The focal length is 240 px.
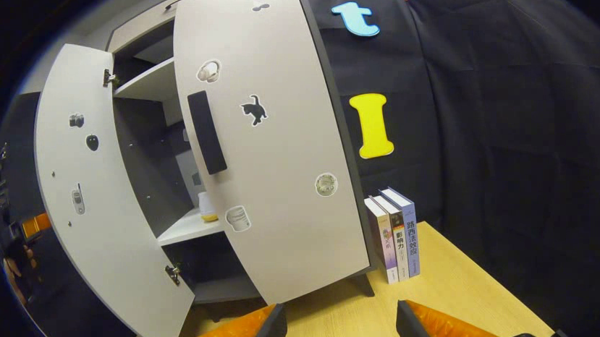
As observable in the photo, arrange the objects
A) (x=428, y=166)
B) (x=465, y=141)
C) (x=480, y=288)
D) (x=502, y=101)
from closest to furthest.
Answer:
1. (x=480, y=288)
2. (x=502, y=101)
3. (x=465, y=141)
4. (x=428, y=166)

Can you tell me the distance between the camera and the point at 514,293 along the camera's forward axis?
1.671 feet

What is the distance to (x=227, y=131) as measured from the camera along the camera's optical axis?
0.38m

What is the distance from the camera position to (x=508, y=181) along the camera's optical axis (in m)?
0.60

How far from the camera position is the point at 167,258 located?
18.22 inches

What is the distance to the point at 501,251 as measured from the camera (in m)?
0.63

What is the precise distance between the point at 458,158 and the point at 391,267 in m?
0.68

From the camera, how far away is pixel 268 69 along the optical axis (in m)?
0.38

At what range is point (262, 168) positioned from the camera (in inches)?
15.66

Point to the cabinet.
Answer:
(161, 82)

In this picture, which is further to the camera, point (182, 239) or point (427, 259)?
point (427, 259)

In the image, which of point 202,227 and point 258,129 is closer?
point 258,129

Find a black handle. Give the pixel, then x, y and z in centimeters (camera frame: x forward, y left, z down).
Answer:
(206, 132), at (35.1, 15.3, -7.0)

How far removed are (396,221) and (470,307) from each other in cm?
31.4

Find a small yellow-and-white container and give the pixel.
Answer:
[208, 207]

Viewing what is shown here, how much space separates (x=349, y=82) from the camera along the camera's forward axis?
32.97 inches

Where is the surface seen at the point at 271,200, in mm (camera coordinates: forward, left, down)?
(404, 52, 63)

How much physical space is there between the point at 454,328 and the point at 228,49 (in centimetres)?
49.5

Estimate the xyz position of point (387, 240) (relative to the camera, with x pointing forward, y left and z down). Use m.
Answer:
(0.514, -0.215, 0.200)

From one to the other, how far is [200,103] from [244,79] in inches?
3.52
